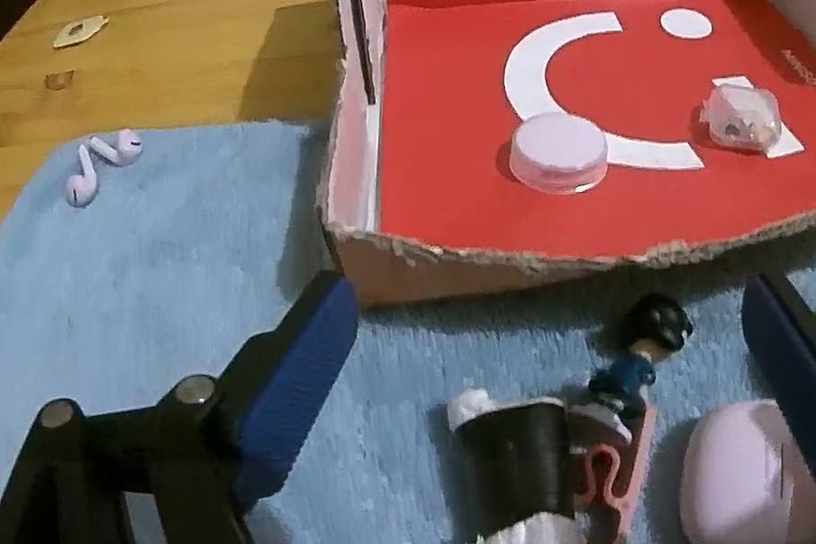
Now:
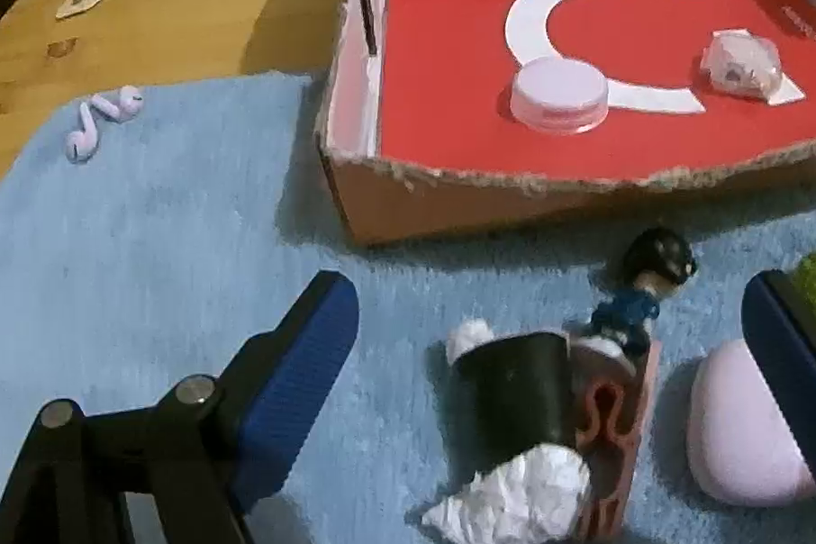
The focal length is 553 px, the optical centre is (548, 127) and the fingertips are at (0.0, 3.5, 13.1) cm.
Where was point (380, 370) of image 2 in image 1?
[383, 430]
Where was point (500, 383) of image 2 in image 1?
[500, 453]
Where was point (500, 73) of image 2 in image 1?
[499, 127]
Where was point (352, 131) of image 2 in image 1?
[352, 197]
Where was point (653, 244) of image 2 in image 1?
[650, 313]
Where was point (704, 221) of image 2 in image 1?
[701, 280]
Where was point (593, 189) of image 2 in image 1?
[591, 267]
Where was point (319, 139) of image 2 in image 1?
[320, 211]
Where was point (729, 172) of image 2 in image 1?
[726, 246]
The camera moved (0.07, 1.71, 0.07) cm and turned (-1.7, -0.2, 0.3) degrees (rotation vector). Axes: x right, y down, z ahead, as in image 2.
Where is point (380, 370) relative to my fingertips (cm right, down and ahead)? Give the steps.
Same point in image 1: (383, 430)
Lens distortion: too large to triangulate
Estimated depth ≈ 15.0 cm
Right of the camera ≈ -5.1 cm
Down from the camera ≈ 7.3 cm
From the fingertips = (right, down, depth) - fingertips = (-5.1, 7.3, 15.0) - (0.0, 3.5, 13.1) = (-5.1, 3.8, 1.9) cm
Between the fingers? no
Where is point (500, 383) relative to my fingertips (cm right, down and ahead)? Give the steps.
Same point in image 1: (500, 453)
Lens distortion: too large to triangulate
Estimated depth ≈ 12.9 cm
Right of the camera ≈ -1.2 cm
Down from the camera ≈ 6.5 cm
From the fingertips = (right, down, depth) - fingertips = (-1.2, 6.5, 12.9) - (0.0, 3.5, 13.1) = (-1.2, 3.0, -0.2) cm
Between the fingers? no
